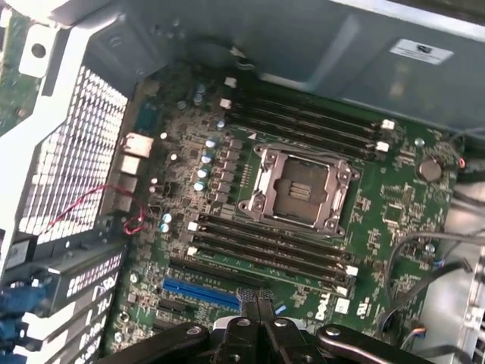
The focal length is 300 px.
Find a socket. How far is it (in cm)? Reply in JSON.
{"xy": [298, 190], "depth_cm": 28.3}
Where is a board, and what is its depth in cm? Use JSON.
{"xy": [378, 221], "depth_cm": 28.4}
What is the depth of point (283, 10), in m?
0.171
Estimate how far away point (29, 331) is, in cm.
17.6
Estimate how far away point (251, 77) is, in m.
0.285
